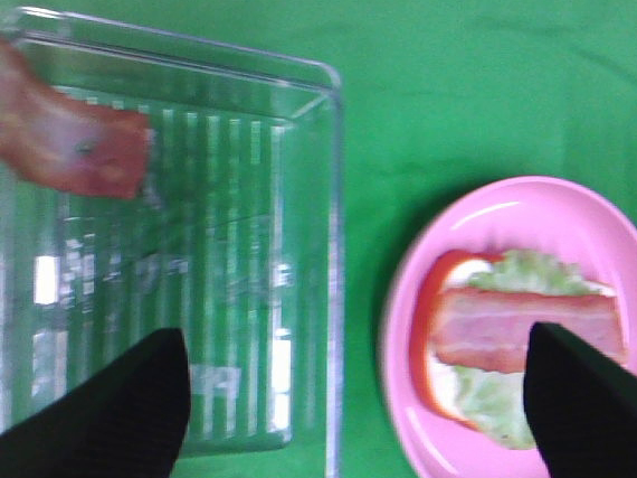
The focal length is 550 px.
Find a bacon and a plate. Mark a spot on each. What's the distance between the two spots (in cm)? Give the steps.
Bacon: at (65, 143), depth ≈ 24.6 cm
Plate: at (550, 215), depth ≈ 35.0 cm
Difference across the image ≈ 25.4 cm
Depth difference = 35.0 − 24.6 = 10.4 cm
Total distance = √(difference across the image² + depth difference²) = √(25.4² + 10.4²) = 27.4 cm
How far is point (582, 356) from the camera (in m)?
0.100
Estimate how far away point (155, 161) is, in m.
0.266
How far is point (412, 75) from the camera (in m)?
0.329
